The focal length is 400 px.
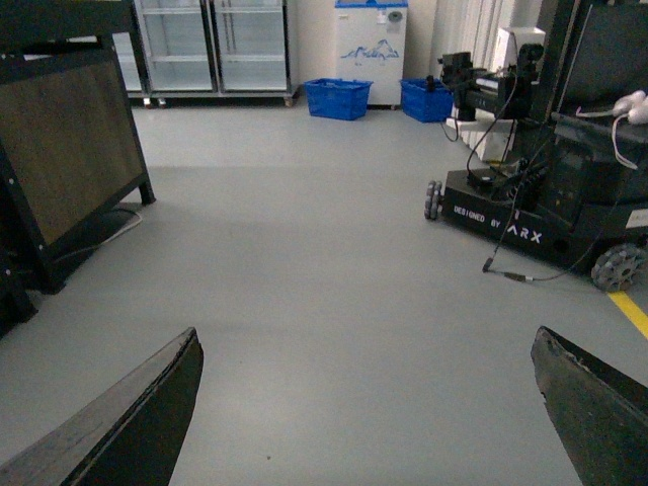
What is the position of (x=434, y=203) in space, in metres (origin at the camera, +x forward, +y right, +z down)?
(1.518, 0.417, -0.169)

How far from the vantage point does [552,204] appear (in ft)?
3.890

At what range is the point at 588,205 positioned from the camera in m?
1.075

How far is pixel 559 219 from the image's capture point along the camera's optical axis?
1.163 m

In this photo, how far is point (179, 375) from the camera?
87mm

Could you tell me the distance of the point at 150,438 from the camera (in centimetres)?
7.7

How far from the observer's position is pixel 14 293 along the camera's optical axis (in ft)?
3.509

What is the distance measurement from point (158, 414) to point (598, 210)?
4.129ft

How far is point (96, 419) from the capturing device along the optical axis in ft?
0.212

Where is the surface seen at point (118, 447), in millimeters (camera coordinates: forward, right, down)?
(70, -36, 35)

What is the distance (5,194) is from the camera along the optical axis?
1.028m

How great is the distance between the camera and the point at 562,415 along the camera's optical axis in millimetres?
89

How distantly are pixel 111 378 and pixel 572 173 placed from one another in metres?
1.265

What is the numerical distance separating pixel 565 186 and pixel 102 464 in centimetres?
129.1

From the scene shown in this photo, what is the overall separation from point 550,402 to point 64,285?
1417mm

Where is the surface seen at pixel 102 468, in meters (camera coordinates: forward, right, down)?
(0.067, -0.037, 0.037)

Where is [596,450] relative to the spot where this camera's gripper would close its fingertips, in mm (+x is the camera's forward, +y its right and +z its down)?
(-22, 46, 17)

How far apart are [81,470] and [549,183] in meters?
1.343
